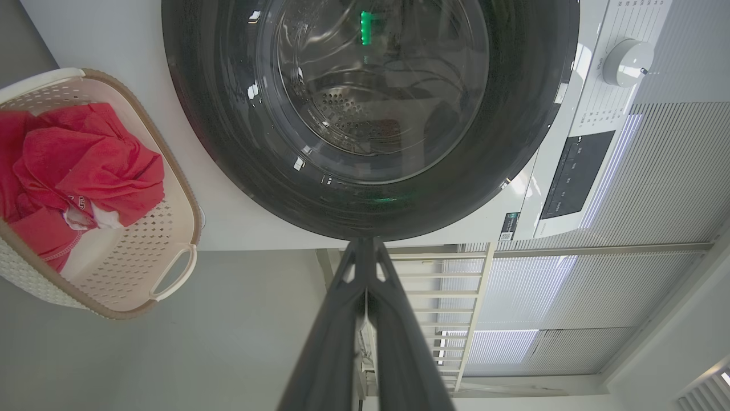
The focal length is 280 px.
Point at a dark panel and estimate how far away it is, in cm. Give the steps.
Position in the image: (576, 174)
Edge pixels: (557, 216), (591, 134)
Size in the image = √((591 - 557)² + (216 - 134)²) = 89 px
True size ≈ 14.2 cm
Depth = focal length × true size / size in the image = 280 × 14.2 / 89 = 44.7 cm
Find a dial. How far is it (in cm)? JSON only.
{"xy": [627, 61], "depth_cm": 31.8}
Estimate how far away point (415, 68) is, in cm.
38.1
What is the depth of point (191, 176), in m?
0.46
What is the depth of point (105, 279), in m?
0.39
